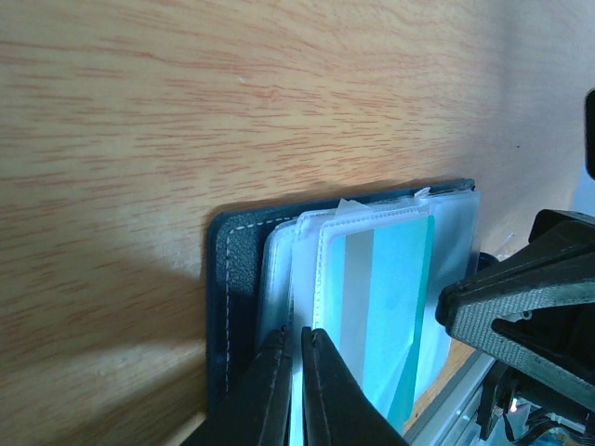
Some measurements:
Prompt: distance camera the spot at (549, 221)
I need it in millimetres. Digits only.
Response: 177

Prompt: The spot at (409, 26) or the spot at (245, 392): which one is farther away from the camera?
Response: spot at (409, 26)

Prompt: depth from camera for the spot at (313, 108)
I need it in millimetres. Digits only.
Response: 94

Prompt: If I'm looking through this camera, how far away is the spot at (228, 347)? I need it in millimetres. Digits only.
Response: 85

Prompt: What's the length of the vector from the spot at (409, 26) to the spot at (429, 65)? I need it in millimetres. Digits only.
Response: 21

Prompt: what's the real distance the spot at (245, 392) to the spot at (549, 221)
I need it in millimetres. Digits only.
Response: 179

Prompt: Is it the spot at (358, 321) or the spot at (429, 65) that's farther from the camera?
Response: spot at (429, 65)

